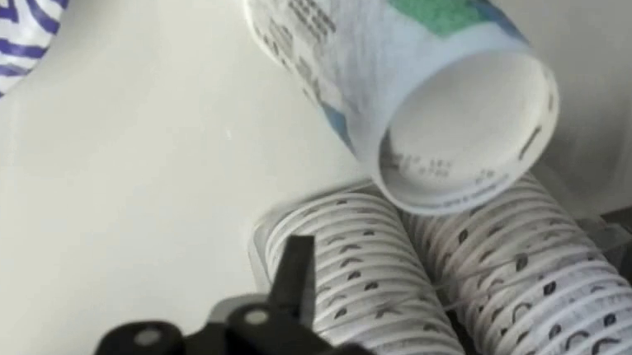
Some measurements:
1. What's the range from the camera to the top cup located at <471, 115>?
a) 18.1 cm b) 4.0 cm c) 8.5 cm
a) 18.1 cm
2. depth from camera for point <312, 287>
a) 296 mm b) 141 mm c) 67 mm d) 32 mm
b) 141 mm
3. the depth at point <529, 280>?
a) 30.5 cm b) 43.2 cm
a) 30.5 cm
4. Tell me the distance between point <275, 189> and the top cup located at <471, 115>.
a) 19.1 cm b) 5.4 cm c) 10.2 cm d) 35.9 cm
a) 19.1 cm
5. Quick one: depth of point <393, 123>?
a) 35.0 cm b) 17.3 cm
b) 17.3 cm
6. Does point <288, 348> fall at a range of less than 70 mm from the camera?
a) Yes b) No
b) No
